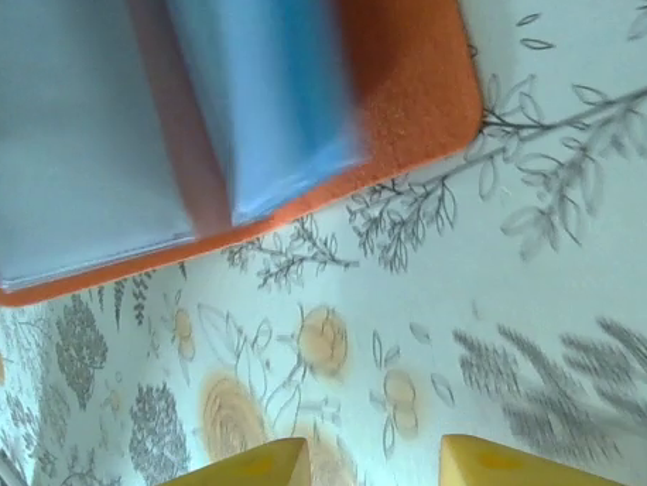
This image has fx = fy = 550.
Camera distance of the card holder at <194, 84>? ~140 mm
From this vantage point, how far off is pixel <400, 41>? ~109 mm
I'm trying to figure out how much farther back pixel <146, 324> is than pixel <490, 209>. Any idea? ~117 mm
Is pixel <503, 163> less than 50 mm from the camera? no
